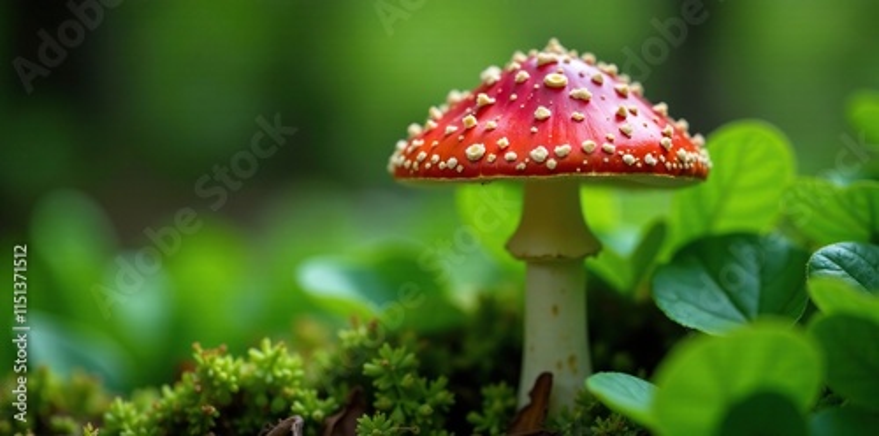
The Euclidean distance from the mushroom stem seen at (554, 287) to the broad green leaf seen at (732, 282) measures 6.5 centimetres.
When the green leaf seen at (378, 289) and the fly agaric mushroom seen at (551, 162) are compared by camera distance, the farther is the green leaf.
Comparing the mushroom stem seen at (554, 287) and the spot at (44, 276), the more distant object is the spot at (44, 276).
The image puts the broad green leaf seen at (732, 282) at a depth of 46.3 centimetres.
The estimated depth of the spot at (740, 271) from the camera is 46.7 centimetres.
